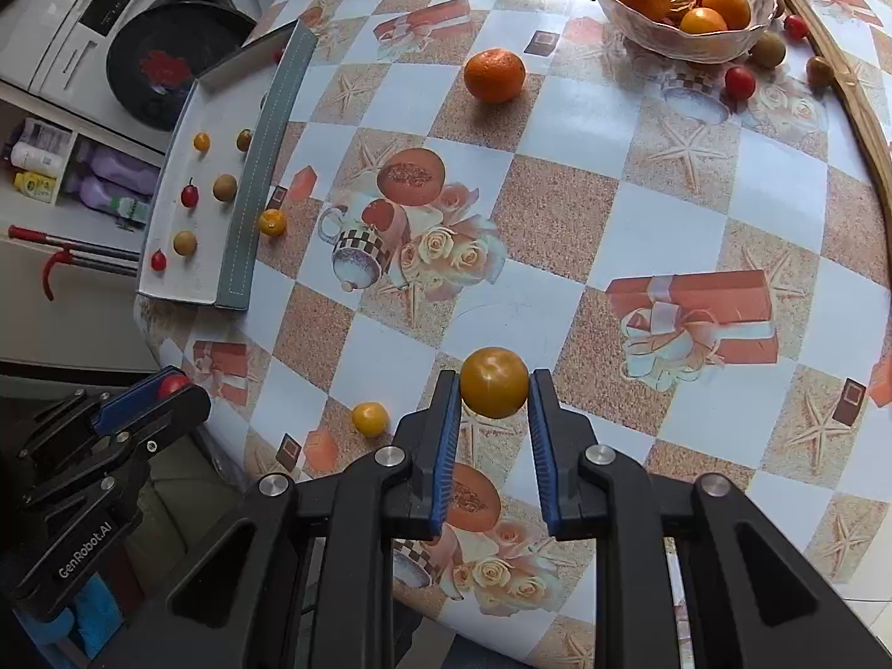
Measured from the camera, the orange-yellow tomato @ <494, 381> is 11 cm away.
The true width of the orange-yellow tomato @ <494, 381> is 2 cm.
